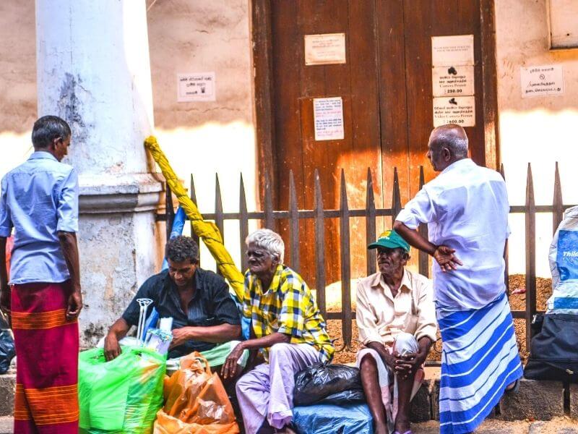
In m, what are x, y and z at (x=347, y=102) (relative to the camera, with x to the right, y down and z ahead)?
(0.48, -0.94, 7.89)

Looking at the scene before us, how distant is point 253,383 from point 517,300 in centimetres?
294

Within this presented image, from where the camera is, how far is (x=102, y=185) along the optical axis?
18.3 ft

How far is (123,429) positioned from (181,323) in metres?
0.66

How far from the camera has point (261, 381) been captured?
4.94 m

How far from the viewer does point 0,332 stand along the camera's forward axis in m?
5.63

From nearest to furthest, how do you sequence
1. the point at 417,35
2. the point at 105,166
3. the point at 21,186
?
the point at 21,186 < the point at 105,166 < the point at 417,35

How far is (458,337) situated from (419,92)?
354 centimetres

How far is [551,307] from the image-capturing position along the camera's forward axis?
5.21m

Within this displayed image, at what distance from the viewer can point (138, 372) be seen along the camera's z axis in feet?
15.9

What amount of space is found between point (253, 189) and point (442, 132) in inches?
131

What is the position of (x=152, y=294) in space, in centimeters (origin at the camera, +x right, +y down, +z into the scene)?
(-75, 42, 524)

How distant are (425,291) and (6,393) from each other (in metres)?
2.49

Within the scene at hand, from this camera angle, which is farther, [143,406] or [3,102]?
[3,102]

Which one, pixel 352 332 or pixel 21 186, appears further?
pixel 352 332

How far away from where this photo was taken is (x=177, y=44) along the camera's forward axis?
7.90 metres

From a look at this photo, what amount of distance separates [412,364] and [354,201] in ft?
10.8

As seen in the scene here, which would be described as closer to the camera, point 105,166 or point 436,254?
point 436,254

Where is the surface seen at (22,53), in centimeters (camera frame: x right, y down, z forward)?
(-223, -137, 804)

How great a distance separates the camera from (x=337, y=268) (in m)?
8.02

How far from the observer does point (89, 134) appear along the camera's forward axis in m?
5.66

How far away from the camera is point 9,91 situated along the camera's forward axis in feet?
26.6

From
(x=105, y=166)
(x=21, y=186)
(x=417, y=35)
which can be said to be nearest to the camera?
(x=21, y=186)
